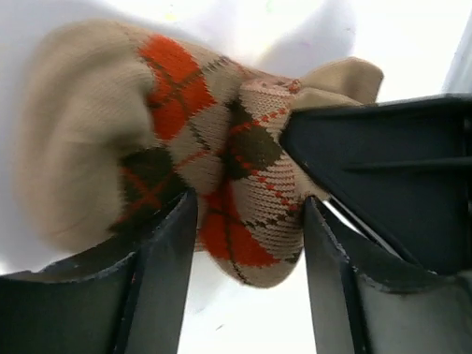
Operator: Before grasping the partly argyle sock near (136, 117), does the gripper need to go left? Reply YES or NO.
Robot: YES
